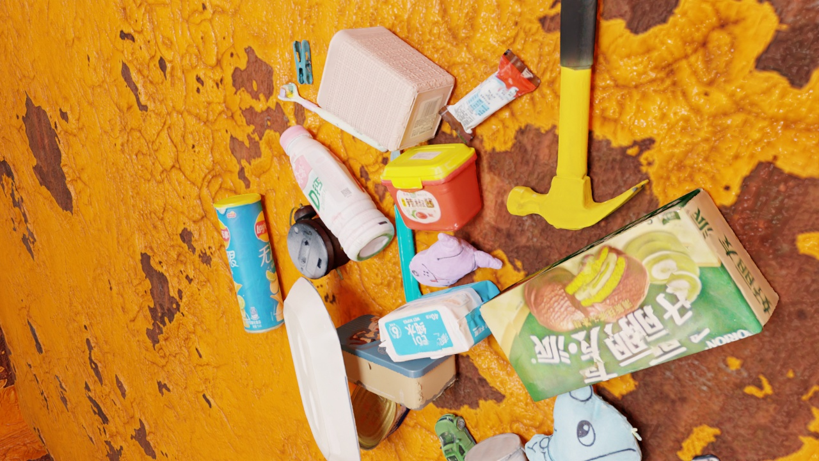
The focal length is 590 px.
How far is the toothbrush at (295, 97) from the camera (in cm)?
74.2
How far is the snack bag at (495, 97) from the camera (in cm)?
58.2
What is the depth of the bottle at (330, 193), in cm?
74.9
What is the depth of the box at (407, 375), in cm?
74.7
